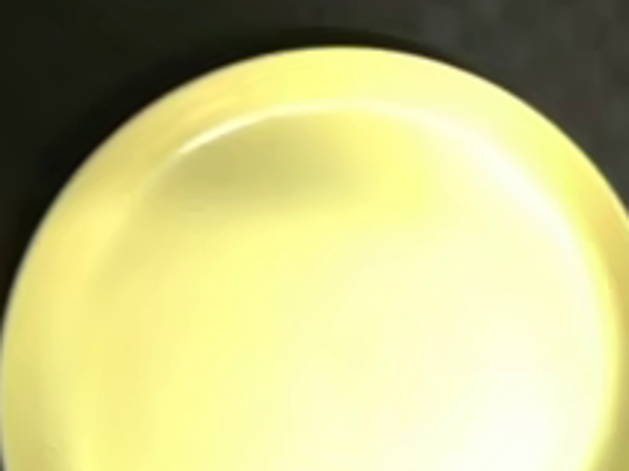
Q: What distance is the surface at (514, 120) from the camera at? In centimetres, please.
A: Around 29.3 centimetres.
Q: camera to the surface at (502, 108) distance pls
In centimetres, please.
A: Around 29.3 centimetres.
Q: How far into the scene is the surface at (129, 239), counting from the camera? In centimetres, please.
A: Around 29.1 centimetres.
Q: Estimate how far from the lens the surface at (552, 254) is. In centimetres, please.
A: Around 29.7 centimetres.
